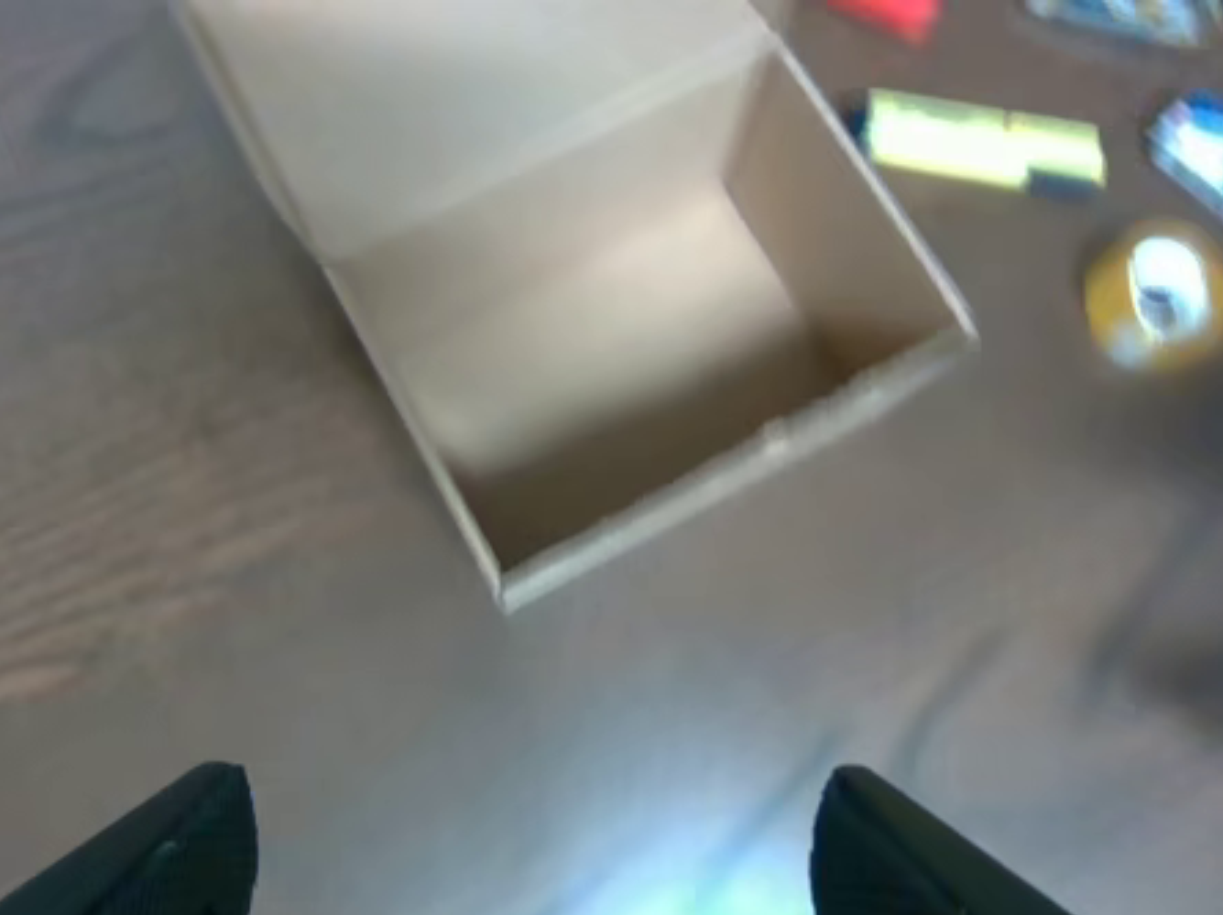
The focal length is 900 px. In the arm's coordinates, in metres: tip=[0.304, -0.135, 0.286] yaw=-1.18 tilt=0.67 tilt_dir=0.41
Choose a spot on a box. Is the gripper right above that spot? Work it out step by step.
Box: pixel (649, 300)
Where the gripper would land: (529, 721)
Offset right in the image ≈ 0.055 m
Offset up in the image ≈ 0.193 m
Image right, in the arm's axes = (cos(yaw), sin(yaw)) = (cos(-1.18), sin(-1.18)) = (0.381, -0.925)
Image up, in the arm's axes = (-sin(yaw), cos(yaw)) = (0.925, 0.381)
Move = offset right × image right + offset up × image up = 0.055 × (0.381, -0.925) + 0.193 × (0.925, 0.381) = (0.199, 0.023) m
Target = tip + move = (0.304, -0.135) + (0.199, 0.023) = (0.503, -0.112) m
Distance to move = √(0.199² + 0.023²) = 0.200 m
Lined up (within 0.02 m)? 0.200 ≥ 0.02, so no
